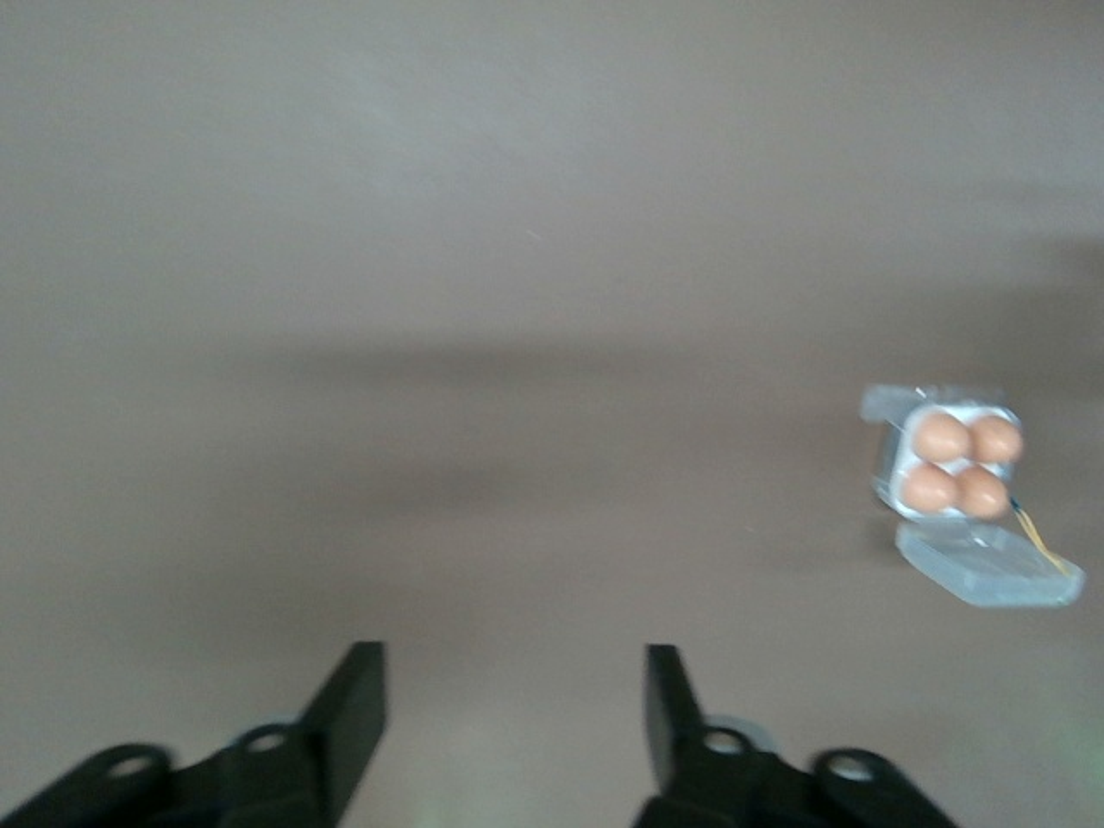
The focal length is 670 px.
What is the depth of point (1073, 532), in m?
0.642
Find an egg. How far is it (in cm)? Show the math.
Position in the image: (940, 439)
Opposite edges: (913, 436), (970, 436)
Size in pixels = 970 − 913 = 57 px
Physical size ≈ 4.5 cm
Depth = focal length × physical size / size in pixels = 670 × 4.5 / 57 = 52.9 cm
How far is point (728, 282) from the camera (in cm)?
51.9
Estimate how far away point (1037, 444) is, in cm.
60.6
